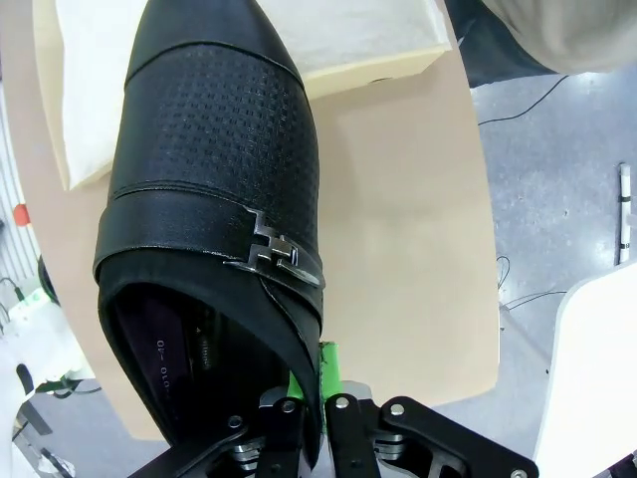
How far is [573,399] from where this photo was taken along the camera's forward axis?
18.17 inches

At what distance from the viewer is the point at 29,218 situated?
0.444 metres

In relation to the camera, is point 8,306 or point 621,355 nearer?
point 621,355

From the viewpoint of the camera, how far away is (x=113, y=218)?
9.7 centimetres

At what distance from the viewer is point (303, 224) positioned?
0.405 feet

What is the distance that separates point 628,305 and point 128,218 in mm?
638

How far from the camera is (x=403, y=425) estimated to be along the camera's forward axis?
87 millimetres

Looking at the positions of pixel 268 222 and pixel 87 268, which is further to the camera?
pixel 87 268

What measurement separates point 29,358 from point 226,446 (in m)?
0.619

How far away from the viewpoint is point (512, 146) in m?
1.188

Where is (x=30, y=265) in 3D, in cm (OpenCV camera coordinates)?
(-58.1, 3.5, 56.7)

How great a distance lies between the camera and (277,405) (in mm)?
102

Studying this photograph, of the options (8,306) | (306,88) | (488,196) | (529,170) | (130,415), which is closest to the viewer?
(306,88)

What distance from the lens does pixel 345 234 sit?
0.394 meters

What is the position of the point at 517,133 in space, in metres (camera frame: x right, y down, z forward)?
(0.752, -0.430, 1.173)

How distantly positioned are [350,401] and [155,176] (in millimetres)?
89

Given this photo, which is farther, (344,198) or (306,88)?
(344,198)

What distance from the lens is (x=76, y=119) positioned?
12.92 inches

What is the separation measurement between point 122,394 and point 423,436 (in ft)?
1.790

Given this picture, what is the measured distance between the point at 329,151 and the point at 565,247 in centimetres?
138.7

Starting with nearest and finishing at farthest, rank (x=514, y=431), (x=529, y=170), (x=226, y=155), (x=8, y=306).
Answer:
(x=226, y=155) < (x=8, y=306) < (x=529, y=170) < (x=514, y=431)

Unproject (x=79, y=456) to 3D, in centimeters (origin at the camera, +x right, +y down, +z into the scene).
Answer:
(-170.1, 148.6, 186.4)

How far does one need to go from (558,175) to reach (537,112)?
0.884ft
